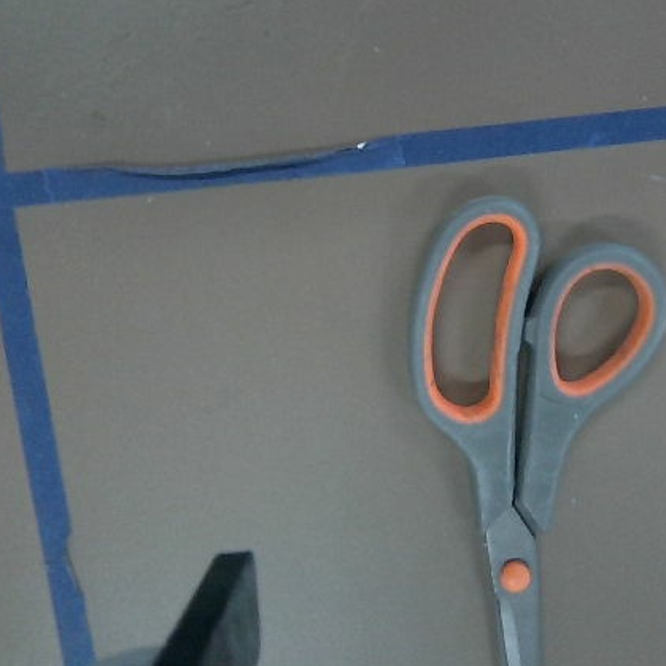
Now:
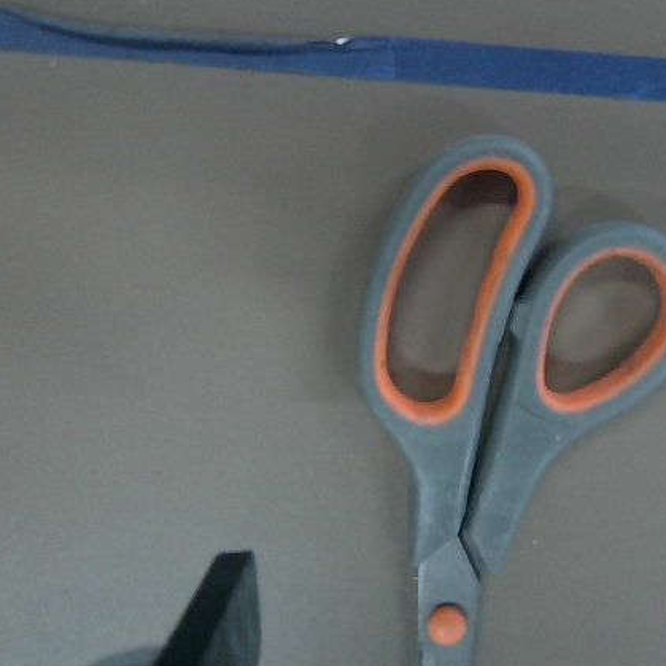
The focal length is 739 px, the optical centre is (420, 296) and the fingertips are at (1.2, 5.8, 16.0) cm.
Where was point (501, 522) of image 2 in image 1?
[543, 489]
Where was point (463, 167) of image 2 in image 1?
[468, 226]
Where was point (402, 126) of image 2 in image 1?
[417, 200]
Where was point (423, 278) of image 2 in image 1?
[452, 311]
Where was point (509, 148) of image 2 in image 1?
[501, 205]
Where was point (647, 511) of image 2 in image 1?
[657, 461]
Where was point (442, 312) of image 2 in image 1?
[471, 335]
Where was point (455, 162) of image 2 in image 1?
[461, 223]
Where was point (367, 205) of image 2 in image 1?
[401, 265]
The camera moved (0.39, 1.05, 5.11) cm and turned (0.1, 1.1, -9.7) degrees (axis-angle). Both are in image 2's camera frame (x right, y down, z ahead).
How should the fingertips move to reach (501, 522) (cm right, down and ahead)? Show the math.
Match in image 1: (543, 489)
Lens distortion: small, but the parallax is too slight for a reliable depth
Depth by eye ≈ 18.1 cm
Right of the camera = (x − centre x) × depth / focal length = (501 − 420) × 18.1 / 739 = 2.0 cm
Down from the camera = (y − centre y) × depth / focal length = (522 − 296) × 18.1 / 739 = 5.5 cm
Offset = (right, down, depth) − fingertips = (2.0, 5.5, 18.1) − (1.2, 5.8, 16.0) = (0.8, -0.3, 2.1) cm
Is that point where the fingertips would close? no
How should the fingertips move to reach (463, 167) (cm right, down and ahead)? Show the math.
Match in image 1: (468, 226)
Lens distortion: small
Corrected for the turn = (468, 226) rotated by (-0.1, -1.1, 9.7) degrees = (465, 235)
Shift in y = 235 − 167 = 68 px
Pixels from centre = 235 − 296 = -61 px
Depth = (focal length × move down − pixels from centre × move ahead) / shift = (739 × 1.05 − (-61) × 5.11) / 68 = (775.95 − (-311.71)) / 68 = 1087.66 / 68 = 16.0 cm
Right of the camera = (x − centre x) × depth / focal length = (463 − 420) × 16.0 / 739 = 0.9 cm
Down from the camera = (y − centre y) × depth / focal length = (167 − 296) × 16.0 / 739 = -2.8 cm
Offset = (right, down, depth) − fingertips = (0.9, -2.8, 16.0) − (1.2, 5.8, 16.0) = (-0.3, -8.6, 0.0) cm
Is that point where the fingertips would close? no
